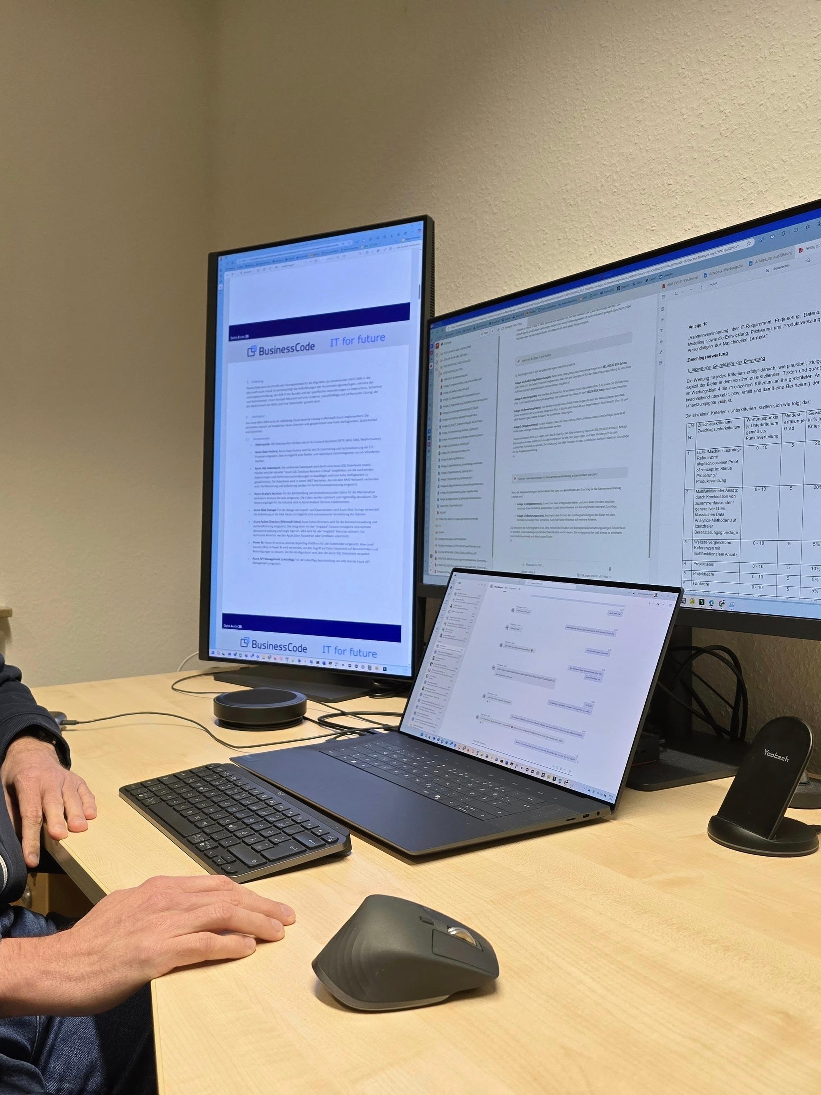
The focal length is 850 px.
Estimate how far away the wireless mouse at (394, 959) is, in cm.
50.4
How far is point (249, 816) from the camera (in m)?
0.788
